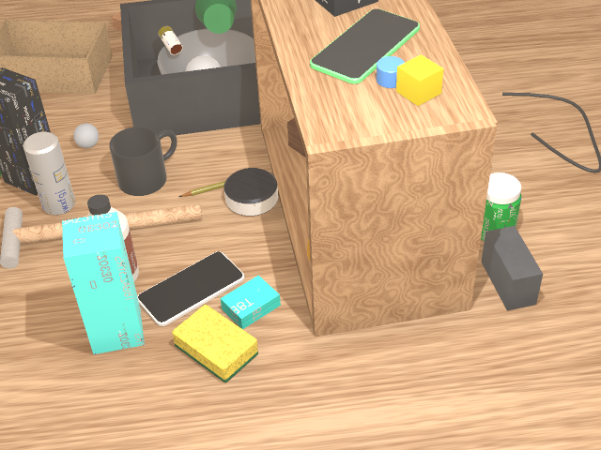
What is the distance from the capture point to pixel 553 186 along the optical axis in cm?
147.5

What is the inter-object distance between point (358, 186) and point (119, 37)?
0.92 m

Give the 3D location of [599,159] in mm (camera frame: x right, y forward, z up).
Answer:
(493, 1509, 108)

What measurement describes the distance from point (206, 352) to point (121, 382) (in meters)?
0.12

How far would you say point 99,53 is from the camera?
1710 millimetres

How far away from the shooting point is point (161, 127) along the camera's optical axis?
1.59 m

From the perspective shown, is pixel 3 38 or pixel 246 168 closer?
pixel 246 168

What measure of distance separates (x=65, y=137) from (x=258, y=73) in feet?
1.23

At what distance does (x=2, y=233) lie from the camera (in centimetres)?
144.1

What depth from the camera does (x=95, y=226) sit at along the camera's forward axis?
1163 millimetres

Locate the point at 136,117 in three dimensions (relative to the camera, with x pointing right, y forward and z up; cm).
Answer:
(-28.0, 156.4, 18.4)

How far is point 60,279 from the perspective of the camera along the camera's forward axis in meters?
1.36

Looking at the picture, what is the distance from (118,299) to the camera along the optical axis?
119.7cm

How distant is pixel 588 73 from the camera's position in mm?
1693

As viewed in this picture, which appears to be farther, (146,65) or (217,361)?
(146,65)

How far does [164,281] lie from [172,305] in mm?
48

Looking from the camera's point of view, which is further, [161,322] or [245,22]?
[245,22]

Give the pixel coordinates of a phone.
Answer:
(364, 46)

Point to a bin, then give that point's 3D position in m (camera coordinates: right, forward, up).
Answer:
(56, 45), at (-0.474, 1.782, 0.350)
